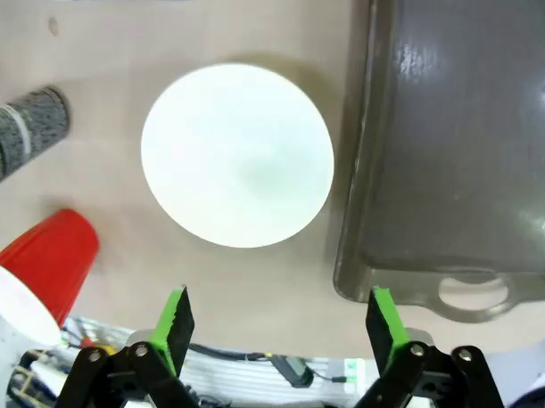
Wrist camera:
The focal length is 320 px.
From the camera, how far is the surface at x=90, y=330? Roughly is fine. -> 64 cm
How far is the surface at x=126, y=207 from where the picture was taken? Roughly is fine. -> 27 cm
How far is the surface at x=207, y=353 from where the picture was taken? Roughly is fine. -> 61 cm
